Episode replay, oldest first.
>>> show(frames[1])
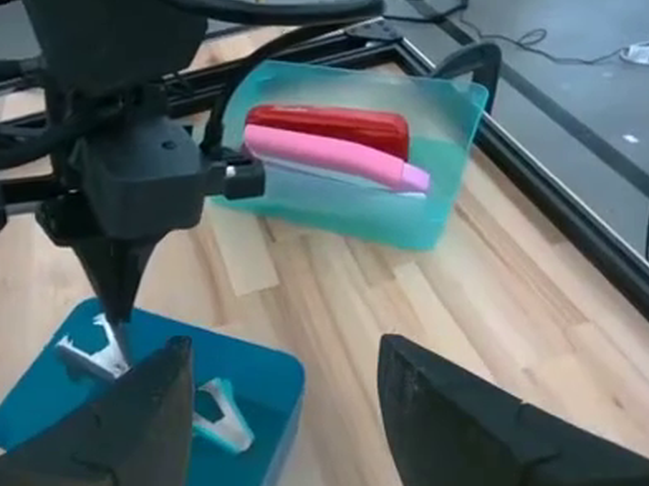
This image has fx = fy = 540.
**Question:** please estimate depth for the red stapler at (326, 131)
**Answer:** 54.9 cm.

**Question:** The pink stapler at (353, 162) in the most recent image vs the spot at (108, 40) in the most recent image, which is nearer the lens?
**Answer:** The spot at (108, 40) in the most recent image.

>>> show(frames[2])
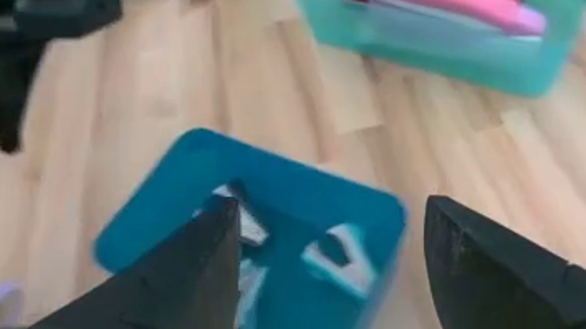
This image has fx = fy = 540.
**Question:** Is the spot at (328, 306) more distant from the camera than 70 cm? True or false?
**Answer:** False.

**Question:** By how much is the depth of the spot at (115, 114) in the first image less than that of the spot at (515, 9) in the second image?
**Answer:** 21.6 cm.

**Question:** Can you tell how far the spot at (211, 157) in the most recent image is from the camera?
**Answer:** 42.7 cm.

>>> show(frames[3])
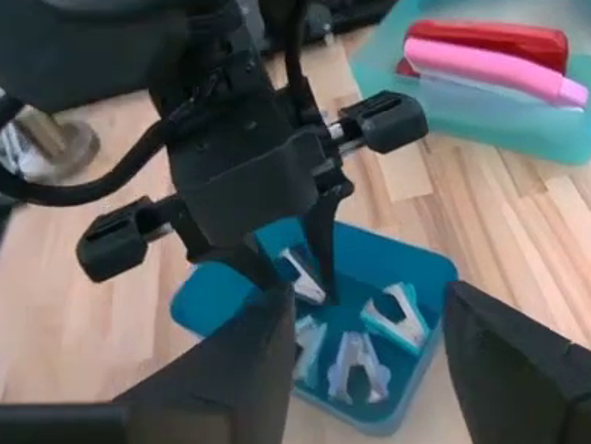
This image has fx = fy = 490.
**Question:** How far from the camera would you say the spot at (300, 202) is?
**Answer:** 19.1 cm.

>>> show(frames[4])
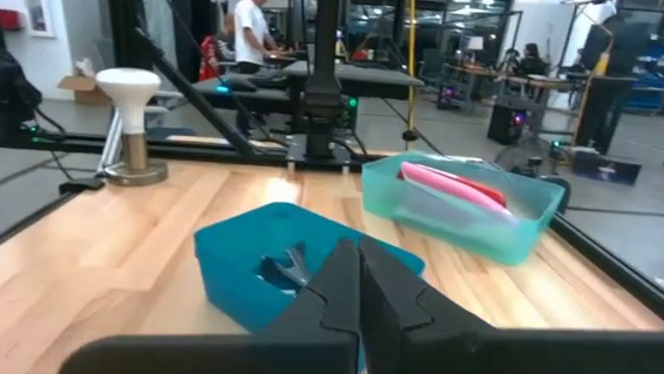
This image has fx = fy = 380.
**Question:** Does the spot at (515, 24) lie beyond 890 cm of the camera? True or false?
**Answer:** False.

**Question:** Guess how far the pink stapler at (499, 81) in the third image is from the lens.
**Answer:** 43.9 cm.

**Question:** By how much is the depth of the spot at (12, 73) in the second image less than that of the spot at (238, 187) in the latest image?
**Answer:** 35.0 cm.

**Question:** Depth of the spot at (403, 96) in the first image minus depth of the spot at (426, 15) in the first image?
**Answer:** -208.1 cm.

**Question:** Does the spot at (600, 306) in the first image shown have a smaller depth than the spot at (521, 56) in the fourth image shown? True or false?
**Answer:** True.

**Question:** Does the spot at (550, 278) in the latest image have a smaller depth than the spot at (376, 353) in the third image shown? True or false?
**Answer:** False.

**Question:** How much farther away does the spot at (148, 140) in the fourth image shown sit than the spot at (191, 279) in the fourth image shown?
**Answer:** 38.5 cm.

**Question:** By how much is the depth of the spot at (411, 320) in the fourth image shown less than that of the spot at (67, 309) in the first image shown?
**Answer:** 39.9 cm.

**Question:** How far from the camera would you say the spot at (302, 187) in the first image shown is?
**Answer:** 50.3 cm.

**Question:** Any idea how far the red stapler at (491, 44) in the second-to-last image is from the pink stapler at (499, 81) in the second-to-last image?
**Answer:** 6.6 cm.

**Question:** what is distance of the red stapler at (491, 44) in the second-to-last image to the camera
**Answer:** 48.1 cm.

